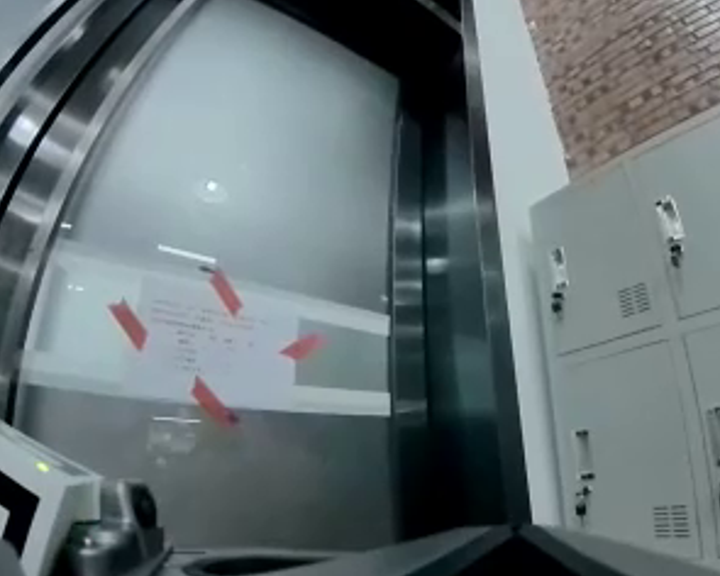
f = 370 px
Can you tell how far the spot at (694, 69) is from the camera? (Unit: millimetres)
922
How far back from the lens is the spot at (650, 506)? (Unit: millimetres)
435
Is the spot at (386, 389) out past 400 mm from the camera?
Yes
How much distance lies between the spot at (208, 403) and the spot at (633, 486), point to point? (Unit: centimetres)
77.7
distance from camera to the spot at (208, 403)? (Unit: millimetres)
647
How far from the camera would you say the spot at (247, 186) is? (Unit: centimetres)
86.1
